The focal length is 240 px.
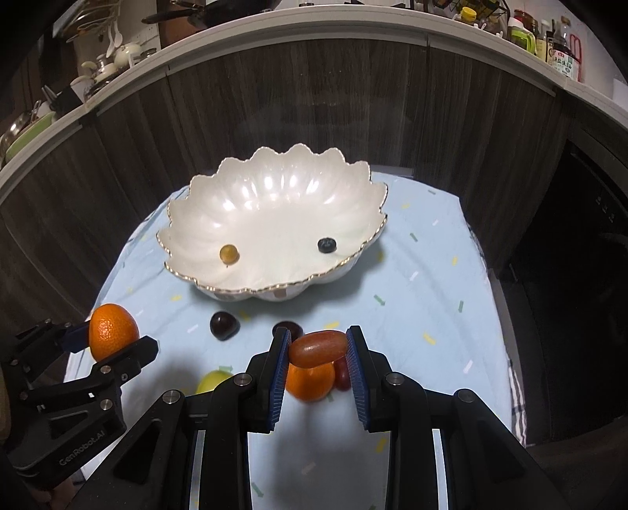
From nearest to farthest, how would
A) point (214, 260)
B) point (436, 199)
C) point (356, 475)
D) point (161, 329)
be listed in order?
point (356, 475)
point (161, 329)
point (214, 260)
point (436, 199)

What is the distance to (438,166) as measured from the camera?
49.9 cm

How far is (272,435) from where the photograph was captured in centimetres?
17.0

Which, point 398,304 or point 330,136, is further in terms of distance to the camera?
point 330,136

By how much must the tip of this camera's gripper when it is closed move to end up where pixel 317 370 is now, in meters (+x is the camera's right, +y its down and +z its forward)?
(-0.001, 0.041, 0.047)

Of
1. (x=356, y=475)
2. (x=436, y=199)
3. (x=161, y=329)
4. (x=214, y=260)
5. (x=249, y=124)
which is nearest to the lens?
(x=356, y=475)

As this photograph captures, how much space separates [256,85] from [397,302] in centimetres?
51.3

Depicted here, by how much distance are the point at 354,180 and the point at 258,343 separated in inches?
9.57

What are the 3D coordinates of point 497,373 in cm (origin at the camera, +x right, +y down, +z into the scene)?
(17.7, 10.2, 17.3)

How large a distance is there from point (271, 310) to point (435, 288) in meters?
0.182

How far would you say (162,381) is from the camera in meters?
0.199

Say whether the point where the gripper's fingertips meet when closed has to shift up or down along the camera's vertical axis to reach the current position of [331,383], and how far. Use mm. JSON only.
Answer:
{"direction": "down", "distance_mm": 53}

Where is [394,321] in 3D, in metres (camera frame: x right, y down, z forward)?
(0.077, 0.051, 0.232)

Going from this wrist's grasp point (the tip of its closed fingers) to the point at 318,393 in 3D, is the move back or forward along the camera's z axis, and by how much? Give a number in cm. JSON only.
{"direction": "forward", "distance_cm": 4.4}

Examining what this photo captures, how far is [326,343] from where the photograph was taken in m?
0.114

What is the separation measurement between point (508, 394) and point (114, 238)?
42.10 inches

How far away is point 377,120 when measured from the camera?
0.443 meters

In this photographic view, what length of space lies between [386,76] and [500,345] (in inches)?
19.73

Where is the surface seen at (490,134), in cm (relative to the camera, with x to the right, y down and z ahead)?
(40.3, -31.5, 39.0)

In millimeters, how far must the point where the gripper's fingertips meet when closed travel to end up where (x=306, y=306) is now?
124

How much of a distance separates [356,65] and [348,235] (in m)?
0.371

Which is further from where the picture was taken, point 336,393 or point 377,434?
point 336,393

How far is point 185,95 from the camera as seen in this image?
410 millimetres

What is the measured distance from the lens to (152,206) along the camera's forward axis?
0.711 metres

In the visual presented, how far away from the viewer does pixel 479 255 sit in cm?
26.7

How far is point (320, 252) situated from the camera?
0.956 feet

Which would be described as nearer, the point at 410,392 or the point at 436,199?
the point at 410,392
